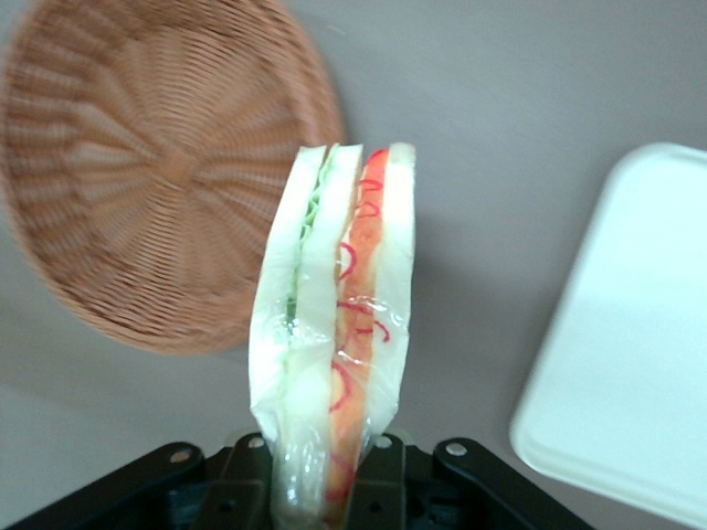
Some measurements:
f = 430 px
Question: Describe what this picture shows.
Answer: A black gripper holds a sandwich in clear wrapping above a grey surface, with a round brown wicker basket on the left and a white tray-like object on the right.

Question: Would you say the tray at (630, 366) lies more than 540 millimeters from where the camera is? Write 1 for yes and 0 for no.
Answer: 0

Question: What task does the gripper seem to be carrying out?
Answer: It seems to be moving a wrapped sandwich, perhaps to place it in a container.

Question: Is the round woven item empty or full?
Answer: Empty

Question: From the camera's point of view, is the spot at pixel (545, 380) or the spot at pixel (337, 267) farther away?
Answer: The spot at pixel (545, 380)

